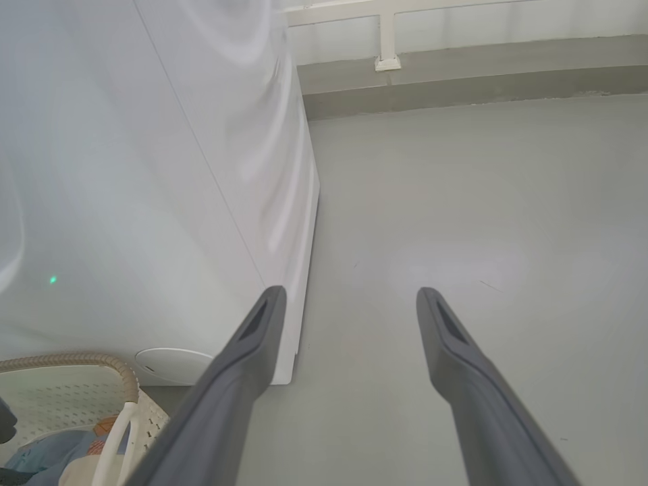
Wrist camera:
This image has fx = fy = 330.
[request] Looking at this photo, is the surface at (x=73, y=125) or the surface at (x=547, y=348) farther from where the picture was taken?
[reply] surface at (x=547, y=348)
[request] Find out if the surface at (x=227, y=399) is farther than 2.7 cm from the camera
Answer yes or no.
[reply] yes
[request] Is the camera closer to the surface at (x=206, y=292) than to the surface at (x=378, y=441)? Answer yes or no.
[reply] yes
[request] What is the distance between the camera and the surface at (x=229, y=33), in centimeters? Number only.
[reply] 30.1
[request] Between the surface at (x=73, y=125) and the surface at (x=229, y=33), how far is it, in centimeters? Number only.
[reply] 18.1
[request] What is the distance between the camera and the surface at (x=266, y=68), in centimeters? Number only.
[reply] 40.3
